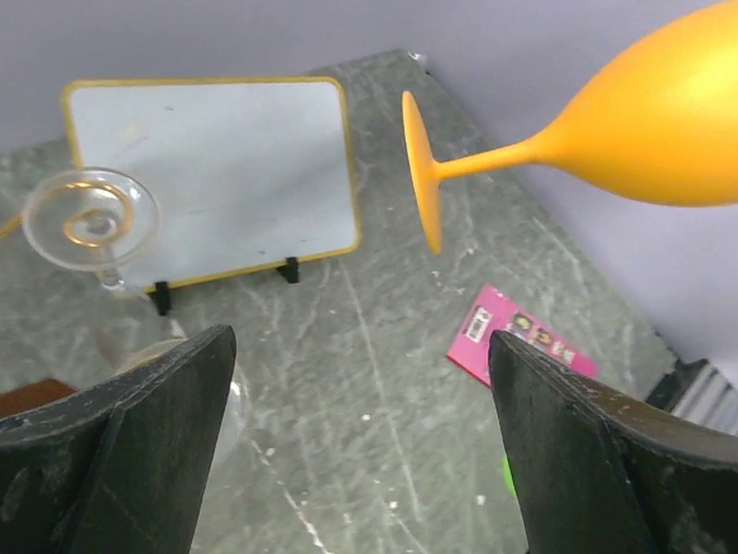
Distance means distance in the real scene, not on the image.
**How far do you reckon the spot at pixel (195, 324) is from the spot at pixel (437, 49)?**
678 mm

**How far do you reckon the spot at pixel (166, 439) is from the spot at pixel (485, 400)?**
560 mm

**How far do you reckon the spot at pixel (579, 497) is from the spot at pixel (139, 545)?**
83 mm

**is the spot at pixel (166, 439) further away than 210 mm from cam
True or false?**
false

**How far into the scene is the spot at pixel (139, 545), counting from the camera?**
91 mm

